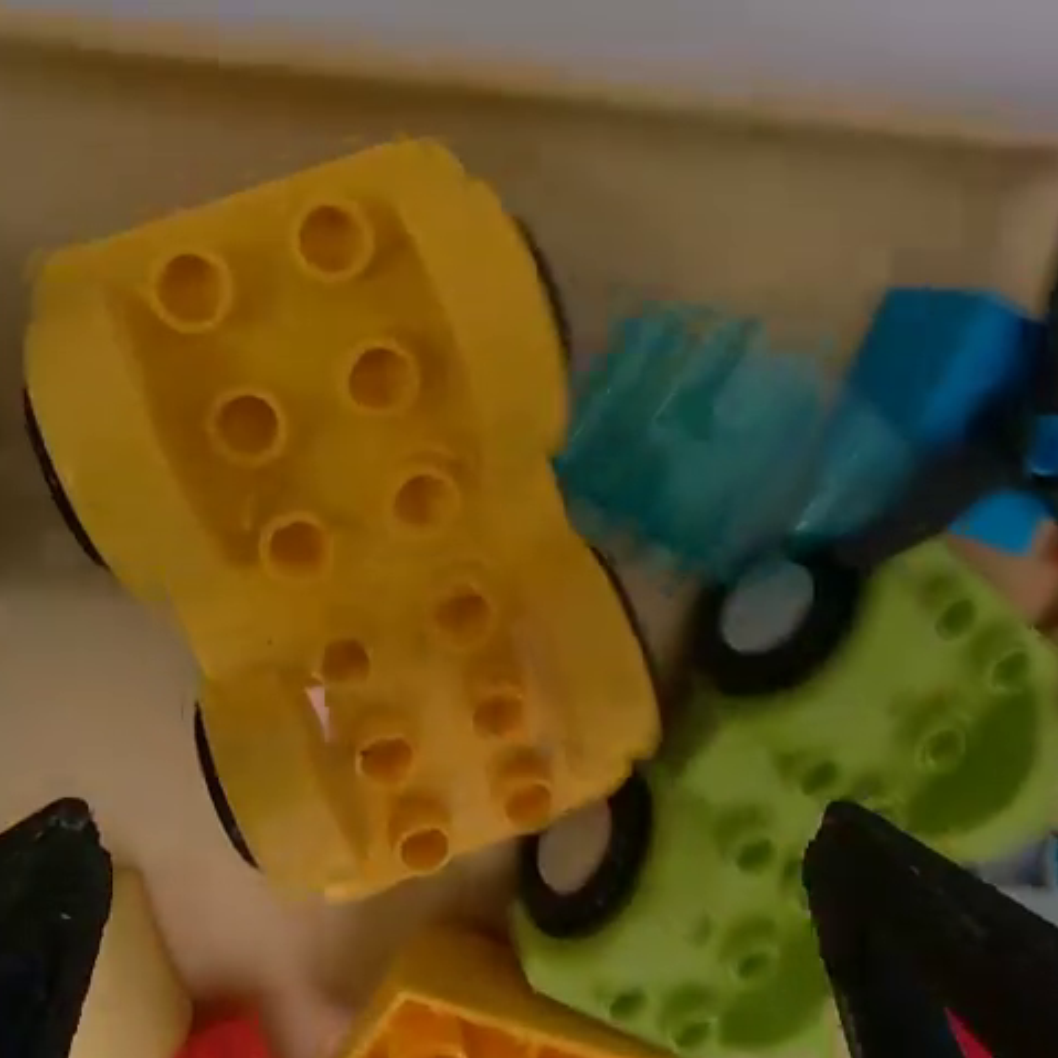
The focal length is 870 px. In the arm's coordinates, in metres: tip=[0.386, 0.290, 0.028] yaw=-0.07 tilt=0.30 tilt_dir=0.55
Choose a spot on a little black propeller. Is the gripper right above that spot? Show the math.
Little black propeller: pixel (1054, 420)
Spot straight below the gripper: (410, 744)
Error right in the image ≈ 0.094 m
Error up in the image ≈ 0.041 m
Image right, in the arm's axes = (cos(yaw), sin(yaw)) = (cos(-0.07), sin(-0.07)) = (0.998, -0.070)
Image up, in the arm's axes = (-sin(yaw), cos(yaw)) = (0.070, 0.998)
Move = error right * image right + error up * image up = 0.094 * (0.998, -0.070) + 0.041 * (0.070, 0.998) = (0.097, 0.034) m
New position = tip + move = (0.386, 0.290) + (0.097, 0.034) = (0.483, 0.324) m
Length of the move = sqrt(0.097^2 + 0.034^2) = 0.103 m
Lined up (within 0.02 m)? 0.103 >= 0.02, so no
